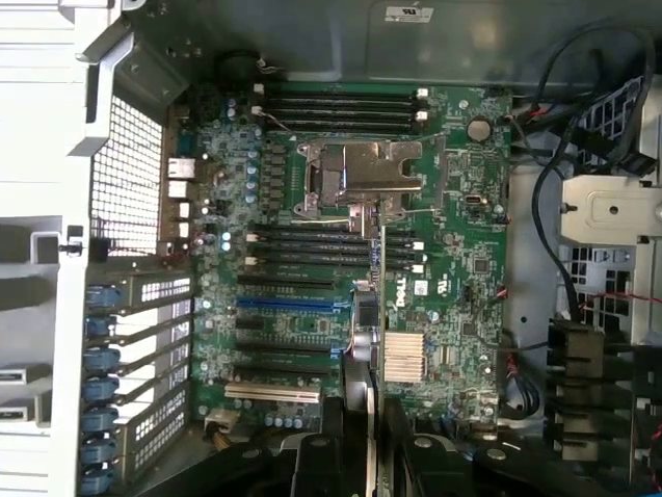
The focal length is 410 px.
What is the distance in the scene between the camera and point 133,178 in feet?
1.01

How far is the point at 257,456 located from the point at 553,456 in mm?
303

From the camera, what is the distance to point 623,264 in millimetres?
300

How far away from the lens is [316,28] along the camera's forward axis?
0.972 feet

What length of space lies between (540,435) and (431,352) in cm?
12.1

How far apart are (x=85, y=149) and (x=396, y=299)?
0.872 ft

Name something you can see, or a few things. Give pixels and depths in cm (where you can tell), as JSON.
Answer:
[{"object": "metal socket", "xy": [356, 178]}, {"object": "green motherboard", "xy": [454, 207], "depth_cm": 37.1}, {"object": "finned heatsink", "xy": [406, 357], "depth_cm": 36.5}, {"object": "gpu", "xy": [378, 311]}]

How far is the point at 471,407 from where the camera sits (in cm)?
36.7

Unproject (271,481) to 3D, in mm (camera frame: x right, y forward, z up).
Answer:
(-12, 85, -49)

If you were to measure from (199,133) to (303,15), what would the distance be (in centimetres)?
15.6

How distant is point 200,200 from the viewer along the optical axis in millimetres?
380

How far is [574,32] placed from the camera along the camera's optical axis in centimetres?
28.1

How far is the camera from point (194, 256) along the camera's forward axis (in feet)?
1.26

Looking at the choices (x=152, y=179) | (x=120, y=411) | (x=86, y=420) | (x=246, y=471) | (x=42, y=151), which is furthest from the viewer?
(x=42, y=151)

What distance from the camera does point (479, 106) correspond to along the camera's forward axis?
371mm

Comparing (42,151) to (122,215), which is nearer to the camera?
(122,215)

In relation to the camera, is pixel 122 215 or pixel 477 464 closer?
pixel 477 464

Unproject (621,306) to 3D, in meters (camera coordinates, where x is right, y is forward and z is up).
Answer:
(0.214, 0.298, -0.042)
